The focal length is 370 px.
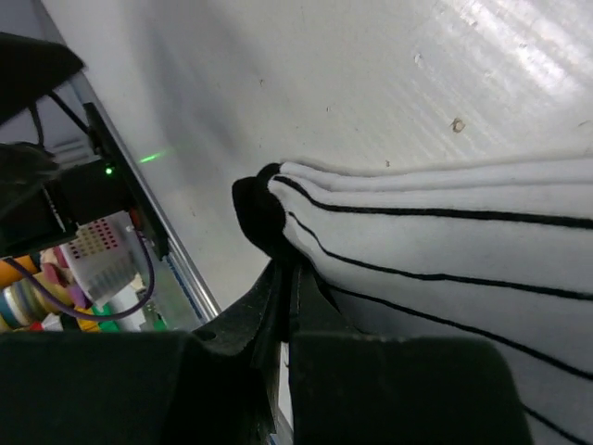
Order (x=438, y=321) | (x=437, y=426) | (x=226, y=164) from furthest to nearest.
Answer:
(x=226, y=164)
(x=438, y=321)
(x=437, y=426)

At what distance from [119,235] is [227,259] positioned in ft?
1.878

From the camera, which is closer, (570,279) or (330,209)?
(570,279)

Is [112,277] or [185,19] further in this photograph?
[112,277]

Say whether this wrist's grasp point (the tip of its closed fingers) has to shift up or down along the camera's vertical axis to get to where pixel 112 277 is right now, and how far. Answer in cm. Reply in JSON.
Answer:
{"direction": "down", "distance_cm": 9.7}

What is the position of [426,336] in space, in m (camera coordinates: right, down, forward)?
(0.033, 0.031, 0.098)

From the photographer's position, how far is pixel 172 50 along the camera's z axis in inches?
6.87

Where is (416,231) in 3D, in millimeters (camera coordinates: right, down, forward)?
(26, 3, 86)

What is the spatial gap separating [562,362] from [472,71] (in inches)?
2.33

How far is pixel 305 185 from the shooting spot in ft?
0.380

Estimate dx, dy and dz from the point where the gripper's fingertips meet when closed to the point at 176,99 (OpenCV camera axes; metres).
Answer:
(-0.064, -0.084, 0.048)

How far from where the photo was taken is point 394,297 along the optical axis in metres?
0.102

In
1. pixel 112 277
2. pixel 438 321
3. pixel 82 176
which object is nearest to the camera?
pixel 438 321

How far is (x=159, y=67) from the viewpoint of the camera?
0.652 ft

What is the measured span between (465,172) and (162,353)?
0.067 m

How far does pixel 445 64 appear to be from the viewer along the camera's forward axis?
0.234 feet

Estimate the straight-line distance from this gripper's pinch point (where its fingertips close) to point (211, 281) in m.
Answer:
0.177

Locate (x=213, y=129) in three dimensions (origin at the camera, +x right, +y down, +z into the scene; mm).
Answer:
(-43, -44, 174)

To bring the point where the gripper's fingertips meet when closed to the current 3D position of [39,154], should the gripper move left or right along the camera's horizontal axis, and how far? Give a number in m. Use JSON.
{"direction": "left", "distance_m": 0.095}

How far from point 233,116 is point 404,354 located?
0.138 metres

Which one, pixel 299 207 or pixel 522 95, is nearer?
pixel 522 95

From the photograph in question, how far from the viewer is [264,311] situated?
0.292ft

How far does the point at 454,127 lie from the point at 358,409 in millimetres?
64

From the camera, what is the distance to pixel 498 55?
6.3 cm

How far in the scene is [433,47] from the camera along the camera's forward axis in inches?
2.83

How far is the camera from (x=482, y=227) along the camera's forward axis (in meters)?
0.072

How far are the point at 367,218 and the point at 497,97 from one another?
0.137ft
